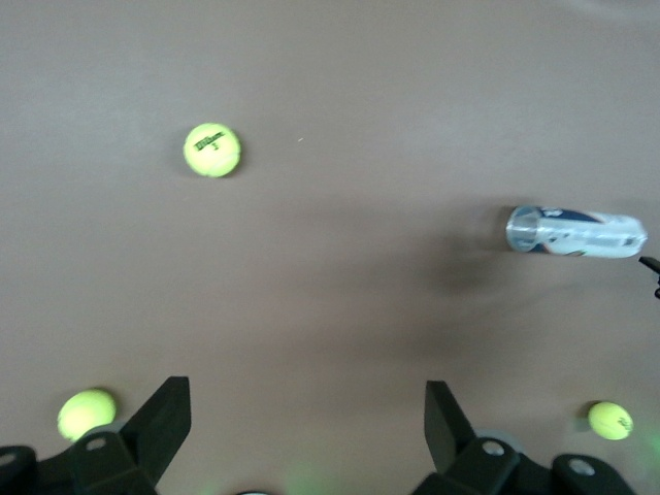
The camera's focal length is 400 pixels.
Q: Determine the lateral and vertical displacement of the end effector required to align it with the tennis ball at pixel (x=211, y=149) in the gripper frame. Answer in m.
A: Left by 0.142 m / up by 0.161 m
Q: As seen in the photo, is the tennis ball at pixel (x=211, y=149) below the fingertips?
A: No
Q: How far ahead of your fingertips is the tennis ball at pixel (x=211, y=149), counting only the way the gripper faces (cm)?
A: 35.0 cm
